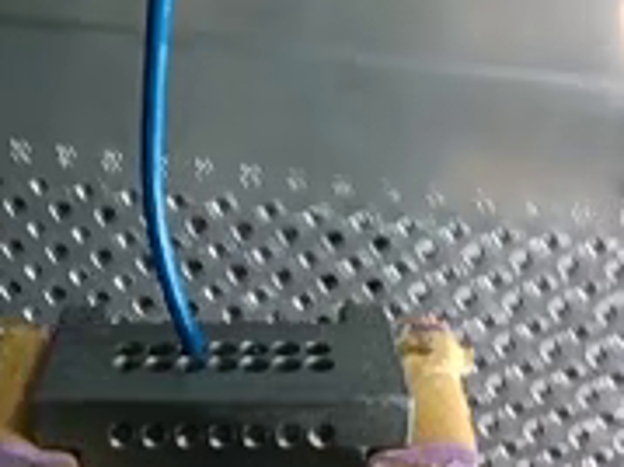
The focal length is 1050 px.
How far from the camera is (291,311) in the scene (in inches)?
18.28

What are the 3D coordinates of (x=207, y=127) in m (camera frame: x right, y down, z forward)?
(-0.044, -0.045, 0.438)

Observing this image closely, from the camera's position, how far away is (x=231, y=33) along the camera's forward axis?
427 millimetres

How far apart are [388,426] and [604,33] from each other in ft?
1.15

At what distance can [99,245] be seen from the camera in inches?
17.78

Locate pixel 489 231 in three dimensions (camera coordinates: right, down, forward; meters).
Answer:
(0.075, -0.001, 0.455)

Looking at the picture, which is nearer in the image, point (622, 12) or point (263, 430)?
point (263, 430)

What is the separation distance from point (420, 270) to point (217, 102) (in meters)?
0.11

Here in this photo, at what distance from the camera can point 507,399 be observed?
48.0cm

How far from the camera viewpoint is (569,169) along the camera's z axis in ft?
1.47

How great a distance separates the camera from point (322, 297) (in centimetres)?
46.2

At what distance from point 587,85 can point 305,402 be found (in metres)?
0.35

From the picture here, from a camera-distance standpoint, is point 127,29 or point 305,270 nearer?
point 127,29

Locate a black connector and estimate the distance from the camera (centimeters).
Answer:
(221, 409), 11.2 centimeters

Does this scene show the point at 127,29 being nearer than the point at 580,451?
Yes

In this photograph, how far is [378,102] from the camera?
43.7 cm

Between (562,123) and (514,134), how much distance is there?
2.0 cm

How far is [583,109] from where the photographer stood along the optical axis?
1.447 ft
